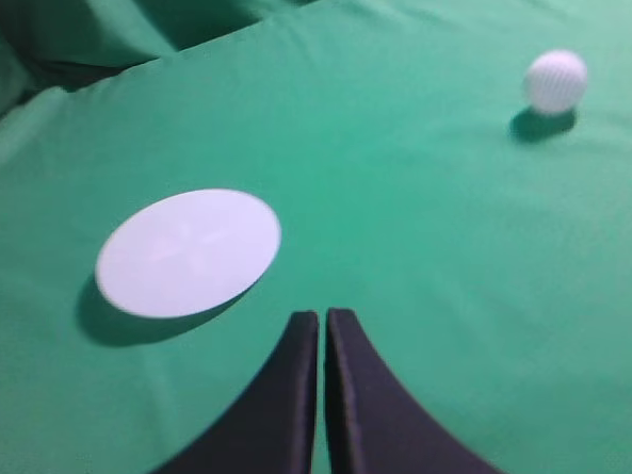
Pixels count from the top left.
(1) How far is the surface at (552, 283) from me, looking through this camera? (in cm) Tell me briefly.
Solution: The camera is 26.0 cm from the surface at (552, 283).
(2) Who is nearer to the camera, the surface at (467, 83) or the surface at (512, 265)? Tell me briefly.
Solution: The closer one is the surface at (512, 265).
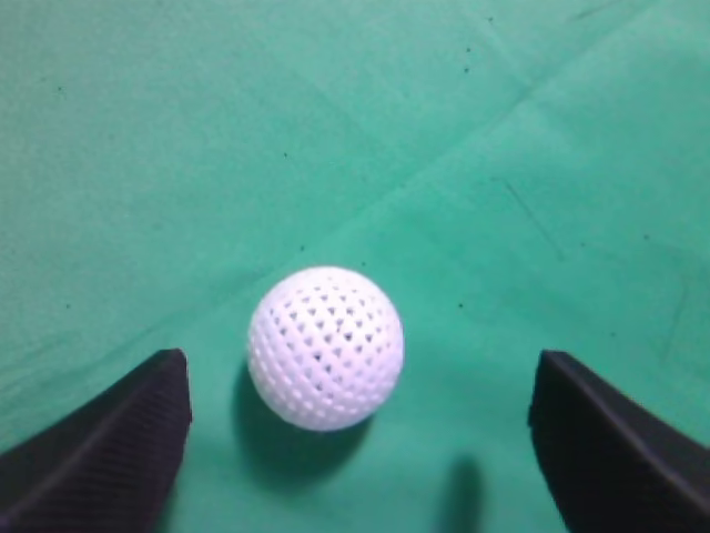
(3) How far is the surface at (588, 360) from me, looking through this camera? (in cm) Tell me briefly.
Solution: The camera is 16.3 cm from the surface at (588, 360).
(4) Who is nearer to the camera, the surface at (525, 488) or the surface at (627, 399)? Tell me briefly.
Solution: The closer one is the surface at (627, 399).
